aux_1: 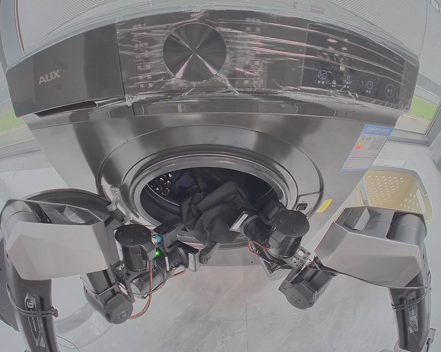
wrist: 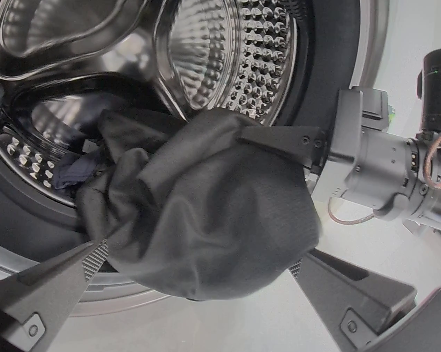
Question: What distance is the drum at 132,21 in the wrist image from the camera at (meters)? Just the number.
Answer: 0.190

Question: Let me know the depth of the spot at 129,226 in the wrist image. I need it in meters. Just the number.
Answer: 0.114

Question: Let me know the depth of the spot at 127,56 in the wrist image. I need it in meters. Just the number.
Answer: 0.222

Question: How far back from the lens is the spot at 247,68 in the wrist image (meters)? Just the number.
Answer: 0.362

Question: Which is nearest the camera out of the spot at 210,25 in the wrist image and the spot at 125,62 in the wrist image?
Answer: spot at 125,62 in the wrist image

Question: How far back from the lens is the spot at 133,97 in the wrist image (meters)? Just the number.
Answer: 0.287

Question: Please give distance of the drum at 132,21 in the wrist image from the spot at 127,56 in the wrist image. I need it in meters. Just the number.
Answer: 0.057

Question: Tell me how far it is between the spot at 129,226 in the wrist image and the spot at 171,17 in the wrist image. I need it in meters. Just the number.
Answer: 0.323

